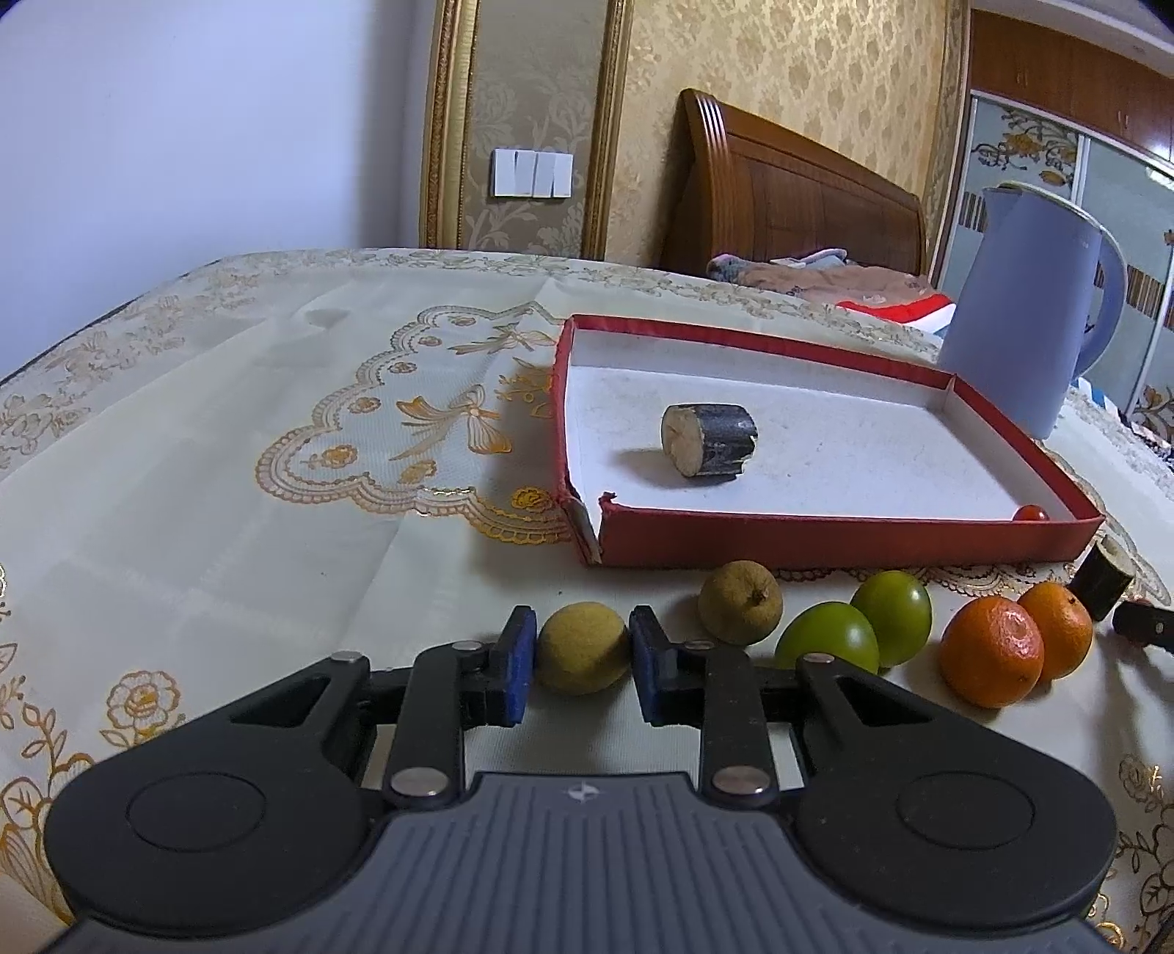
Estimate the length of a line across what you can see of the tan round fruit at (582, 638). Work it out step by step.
Real span ~ 2.5 cm
Edges: (582, 602), (582, 695)
Apparent span = 695 - 602 = 93 px
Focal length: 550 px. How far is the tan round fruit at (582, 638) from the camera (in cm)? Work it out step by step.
Distance = focal length * real span / apparent span = 550 * 2.5 / 93 = 14.8 cm
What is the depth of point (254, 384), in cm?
29.3
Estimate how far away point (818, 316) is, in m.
0.584
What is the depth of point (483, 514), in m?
0.217
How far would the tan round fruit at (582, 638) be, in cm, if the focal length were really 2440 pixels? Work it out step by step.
Distance = focal length * real span / apparent span = 2440 * 2.5 / 93 = 65.6 cm
